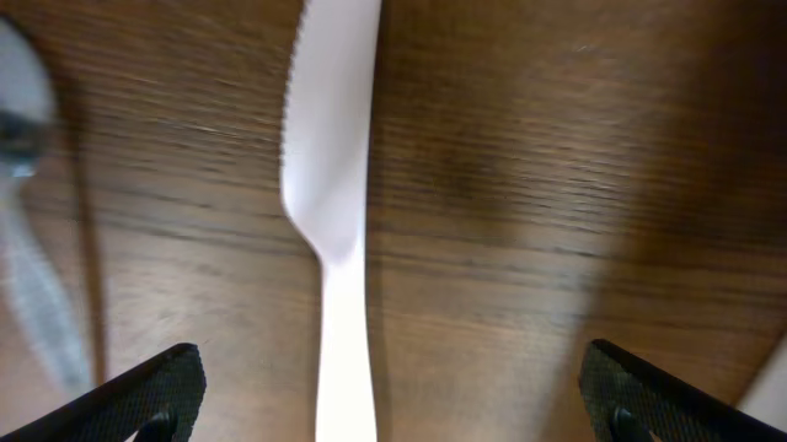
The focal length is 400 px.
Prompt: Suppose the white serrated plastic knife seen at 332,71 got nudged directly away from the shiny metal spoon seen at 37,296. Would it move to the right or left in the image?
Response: Right

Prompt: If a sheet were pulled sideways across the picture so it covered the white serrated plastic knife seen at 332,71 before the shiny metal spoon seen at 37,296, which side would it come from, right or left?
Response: Right

